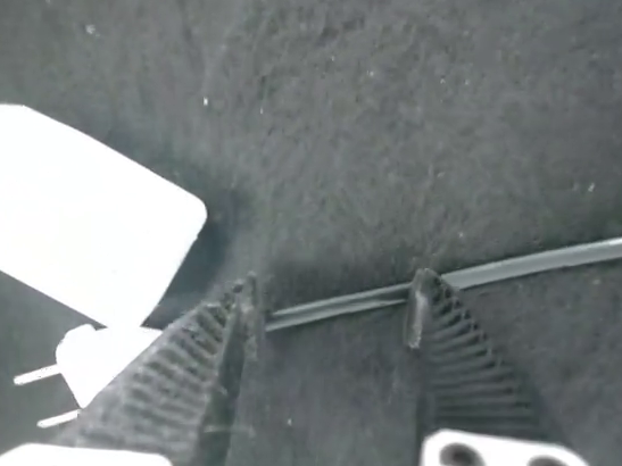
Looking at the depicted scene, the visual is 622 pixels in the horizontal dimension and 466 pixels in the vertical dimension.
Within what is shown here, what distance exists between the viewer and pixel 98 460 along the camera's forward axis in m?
0.075

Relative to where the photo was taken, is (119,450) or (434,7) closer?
(119,450)

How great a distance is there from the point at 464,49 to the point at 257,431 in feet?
0.342

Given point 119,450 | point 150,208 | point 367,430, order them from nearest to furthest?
point 119,450 → point 150,208 → point 367,430

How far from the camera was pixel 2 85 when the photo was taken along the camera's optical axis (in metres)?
0.115

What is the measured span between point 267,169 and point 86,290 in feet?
0.155

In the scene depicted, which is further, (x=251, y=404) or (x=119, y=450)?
(x=251, y=404)

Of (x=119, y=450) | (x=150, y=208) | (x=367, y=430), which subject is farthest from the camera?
(x=367, y=430)

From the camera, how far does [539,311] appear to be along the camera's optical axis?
126mm

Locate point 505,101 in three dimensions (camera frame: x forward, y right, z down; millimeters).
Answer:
(116, 44, -29)

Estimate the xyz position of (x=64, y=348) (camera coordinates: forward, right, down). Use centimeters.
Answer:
(12.5, -5.9, 2.8)

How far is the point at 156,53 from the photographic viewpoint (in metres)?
0.114

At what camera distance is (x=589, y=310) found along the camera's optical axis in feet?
0.413

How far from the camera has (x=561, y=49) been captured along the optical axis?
4.49 inches

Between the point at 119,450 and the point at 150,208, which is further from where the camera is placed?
the point at 150,208

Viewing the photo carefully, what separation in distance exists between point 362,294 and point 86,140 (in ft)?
0.236

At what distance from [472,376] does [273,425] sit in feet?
0.192

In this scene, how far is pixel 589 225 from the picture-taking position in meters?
0.122

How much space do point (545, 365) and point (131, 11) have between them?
0.127 meters

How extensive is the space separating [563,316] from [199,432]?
9.0 centimetres

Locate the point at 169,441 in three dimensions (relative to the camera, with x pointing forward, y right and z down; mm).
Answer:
(81, -22, 33)

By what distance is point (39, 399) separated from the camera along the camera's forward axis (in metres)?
0.131

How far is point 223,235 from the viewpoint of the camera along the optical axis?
0.122 meters
